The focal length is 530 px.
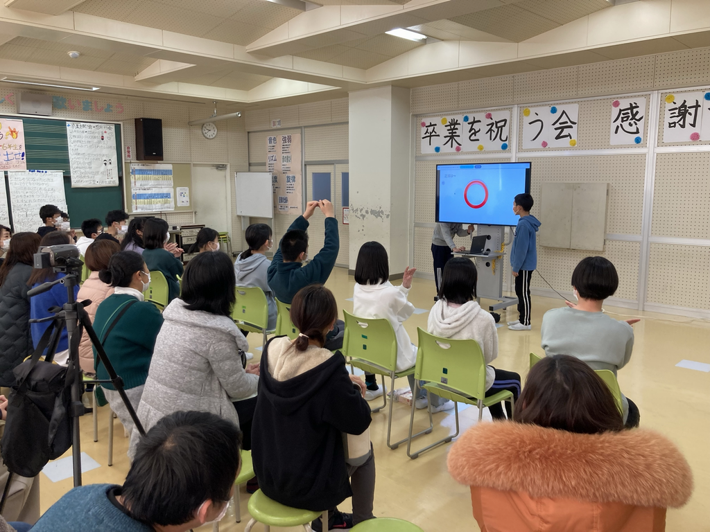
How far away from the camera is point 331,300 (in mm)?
1875

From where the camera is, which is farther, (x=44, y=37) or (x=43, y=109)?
(x=43, y=109)

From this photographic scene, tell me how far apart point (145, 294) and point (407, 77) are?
430 centimetres

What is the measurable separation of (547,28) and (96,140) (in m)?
6.91

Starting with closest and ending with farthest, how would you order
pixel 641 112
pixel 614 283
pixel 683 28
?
pixel 614 283, pixel 683 28, pixel 641 112

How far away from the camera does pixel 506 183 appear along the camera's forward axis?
19.4ft

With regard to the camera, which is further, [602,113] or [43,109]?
[43,109]

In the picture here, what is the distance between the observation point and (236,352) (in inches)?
81.9

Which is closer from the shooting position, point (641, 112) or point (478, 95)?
point (641, 112)

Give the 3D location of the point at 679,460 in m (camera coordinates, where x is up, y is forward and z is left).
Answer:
(-0.41, 1.12, -0.68)

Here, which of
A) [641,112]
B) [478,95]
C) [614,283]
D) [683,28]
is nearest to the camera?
[614,283]

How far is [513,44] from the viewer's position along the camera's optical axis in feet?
19.1

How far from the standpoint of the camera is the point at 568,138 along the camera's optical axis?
627cm

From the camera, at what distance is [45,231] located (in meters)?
6.12

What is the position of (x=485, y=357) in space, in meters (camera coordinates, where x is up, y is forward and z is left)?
(-0.48, 2.76, -0.68)

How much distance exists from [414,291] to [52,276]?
480 centimetres

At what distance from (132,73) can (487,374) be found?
713 centimetres

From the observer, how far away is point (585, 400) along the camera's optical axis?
1.19 metres

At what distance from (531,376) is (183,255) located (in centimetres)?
878

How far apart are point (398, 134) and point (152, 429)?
6911 millimetres

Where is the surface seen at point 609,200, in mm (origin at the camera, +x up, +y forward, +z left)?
(745, 6070, -2895)

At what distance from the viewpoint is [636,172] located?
19.1 feet

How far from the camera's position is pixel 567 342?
2.39m
